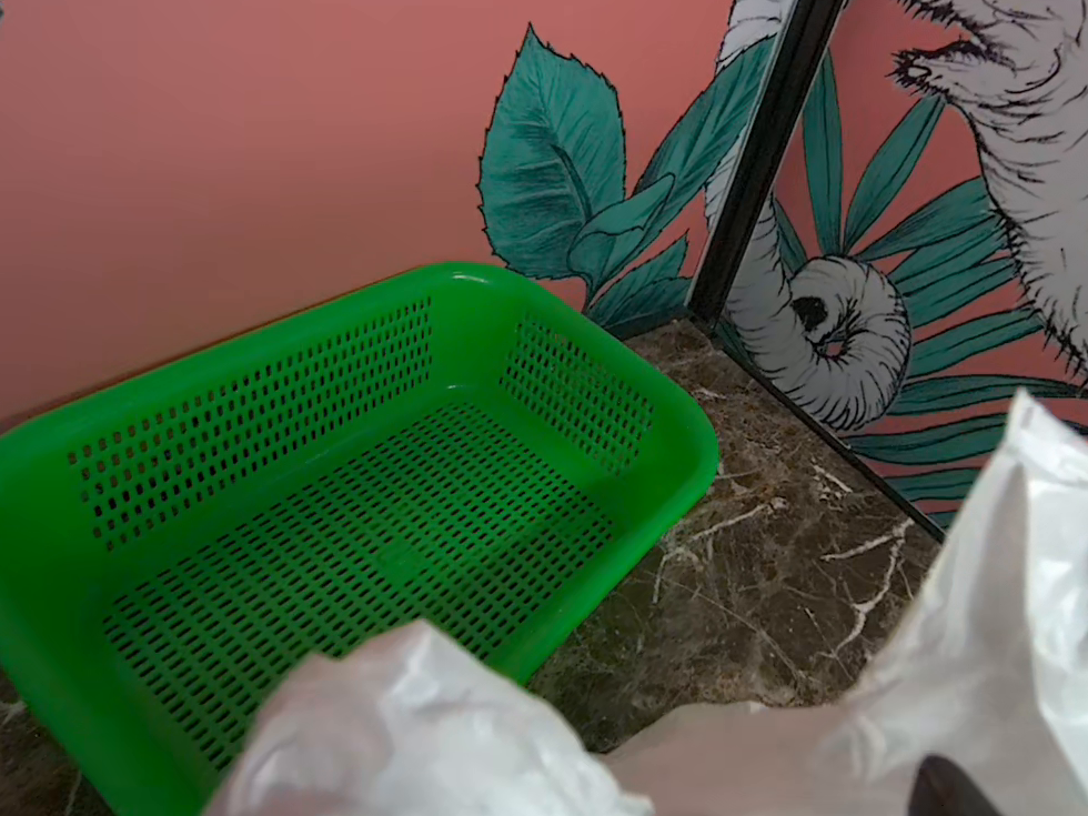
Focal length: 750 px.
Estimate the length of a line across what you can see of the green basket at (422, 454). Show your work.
Actual size ~ 37.4 cm
Opposite edges: (28, 704), (613, 339)
Apparent size = sqrt((613 - 28)**2 + (704 - 339)**2) = 690 px
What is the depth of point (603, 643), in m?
0.490
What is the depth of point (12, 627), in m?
0.306
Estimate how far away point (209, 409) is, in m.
0.443
